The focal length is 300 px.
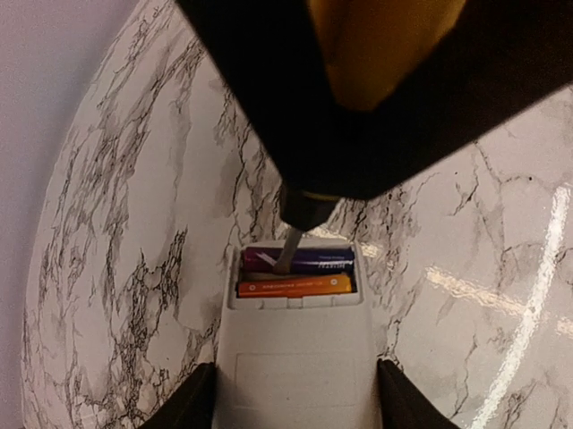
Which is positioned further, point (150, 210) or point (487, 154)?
point (150, 210)

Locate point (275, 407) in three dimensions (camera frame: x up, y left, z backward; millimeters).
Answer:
(-56, 5, -78)

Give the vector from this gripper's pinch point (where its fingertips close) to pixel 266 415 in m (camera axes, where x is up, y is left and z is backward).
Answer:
(-0.004, 0.009, 0.016)

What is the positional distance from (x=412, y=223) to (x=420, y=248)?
1.5cm

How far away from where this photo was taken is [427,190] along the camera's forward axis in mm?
170

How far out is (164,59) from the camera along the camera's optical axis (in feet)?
0.957

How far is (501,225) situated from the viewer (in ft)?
0.488

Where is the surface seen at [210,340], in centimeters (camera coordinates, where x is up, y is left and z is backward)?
(-8.9, 6.0, -20.8)

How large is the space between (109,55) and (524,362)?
1.912 feet

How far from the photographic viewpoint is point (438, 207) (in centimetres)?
16.6

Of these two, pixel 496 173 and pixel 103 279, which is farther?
pixel 103 279

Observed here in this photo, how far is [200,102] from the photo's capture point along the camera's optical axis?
25.3 cm

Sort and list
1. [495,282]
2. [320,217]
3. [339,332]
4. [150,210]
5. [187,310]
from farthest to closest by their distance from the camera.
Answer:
[150,210] > [187,310] > [495,282] > [339,332] > [320,217]

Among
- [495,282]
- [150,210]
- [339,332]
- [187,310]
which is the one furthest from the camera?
[150,210]

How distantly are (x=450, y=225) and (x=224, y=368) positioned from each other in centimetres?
14.3

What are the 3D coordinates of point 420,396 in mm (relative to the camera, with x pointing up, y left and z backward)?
(-48, -35, -68)

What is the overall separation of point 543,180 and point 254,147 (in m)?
0.202

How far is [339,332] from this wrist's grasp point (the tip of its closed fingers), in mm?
22

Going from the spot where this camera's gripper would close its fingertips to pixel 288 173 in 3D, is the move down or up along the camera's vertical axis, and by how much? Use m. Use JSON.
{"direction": "up", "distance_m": 0.059}

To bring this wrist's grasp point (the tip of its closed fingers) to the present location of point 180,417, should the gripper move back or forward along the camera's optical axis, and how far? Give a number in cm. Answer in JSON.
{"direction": "back", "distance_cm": 2.7}

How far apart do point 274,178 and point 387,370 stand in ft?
0.504

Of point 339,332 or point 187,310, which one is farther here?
point 187,310

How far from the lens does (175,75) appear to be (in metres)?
0.277

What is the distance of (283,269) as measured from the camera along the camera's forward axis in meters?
0.115

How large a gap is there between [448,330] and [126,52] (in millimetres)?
478

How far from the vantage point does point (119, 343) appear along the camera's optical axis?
0.808 ft

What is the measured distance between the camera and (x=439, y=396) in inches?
5.71
